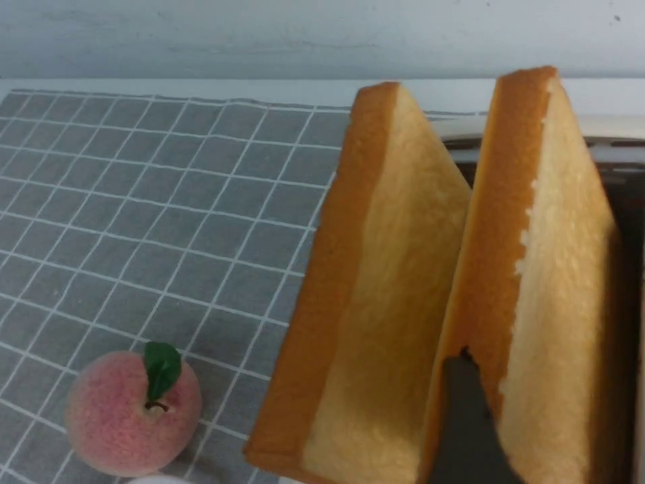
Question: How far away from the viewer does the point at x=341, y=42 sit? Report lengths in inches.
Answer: Approximately 20.6 in

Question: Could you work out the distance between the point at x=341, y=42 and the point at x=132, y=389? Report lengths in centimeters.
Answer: Approximately 33.3 cm

